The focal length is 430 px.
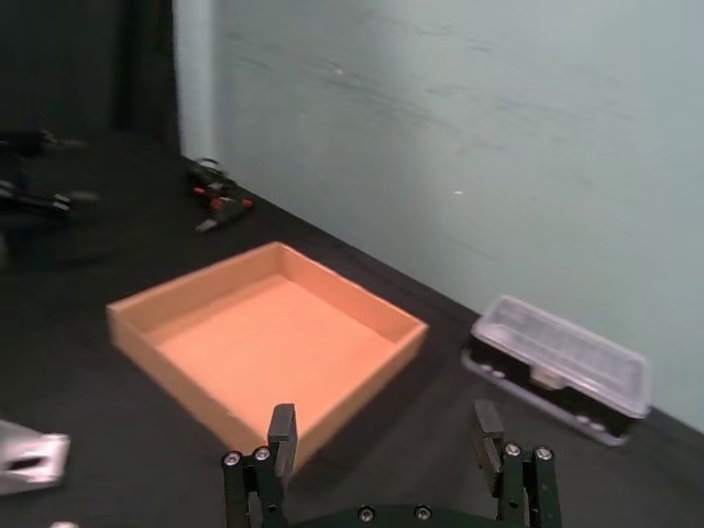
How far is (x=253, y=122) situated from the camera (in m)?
1.064

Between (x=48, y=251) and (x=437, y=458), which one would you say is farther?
(x=48, y=251)

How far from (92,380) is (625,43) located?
2.374 ft

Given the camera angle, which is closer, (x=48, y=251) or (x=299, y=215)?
(x=48, y=251)

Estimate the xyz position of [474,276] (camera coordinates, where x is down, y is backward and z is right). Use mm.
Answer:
(22, -815, 232)

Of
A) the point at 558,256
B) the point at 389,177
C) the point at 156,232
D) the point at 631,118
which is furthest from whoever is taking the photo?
the point at 389,177

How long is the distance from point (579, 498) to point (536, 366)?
0.108 meters

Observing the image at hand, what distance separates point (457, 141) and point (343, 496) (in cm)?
62.1

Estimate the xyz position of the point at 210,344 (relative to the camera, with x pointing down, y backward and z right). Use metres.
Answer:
(0.074, -0.398, -0.129)

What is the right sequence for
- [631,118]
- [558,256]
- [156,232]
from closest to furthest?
[156,232] < [631,118] < [558,256]

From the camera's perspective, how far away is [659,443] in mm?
397

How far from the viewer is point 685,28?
0.530m

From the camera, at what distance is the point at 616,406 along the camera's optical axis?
0.369 meters

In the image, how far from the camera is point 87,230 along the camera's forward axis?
0.526 meters

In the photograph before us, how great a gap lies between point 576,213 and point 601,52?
228 millimetres

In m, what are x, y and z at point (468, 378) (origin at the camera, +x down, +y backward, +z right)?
(0.113, -0.427, 0.115)

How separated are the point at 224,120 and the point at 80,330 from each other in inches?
34.27

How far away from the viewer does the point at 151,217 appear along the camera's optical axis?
0.582 metres

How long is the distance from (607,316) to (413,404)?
467mm

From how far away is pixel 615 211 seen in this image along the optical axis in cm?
63.5

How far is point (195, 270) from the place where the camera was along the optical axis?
0.496 m

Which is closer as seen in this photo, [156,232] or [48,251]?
[48,251]

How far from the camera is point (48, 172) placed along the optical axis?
0.643 meters
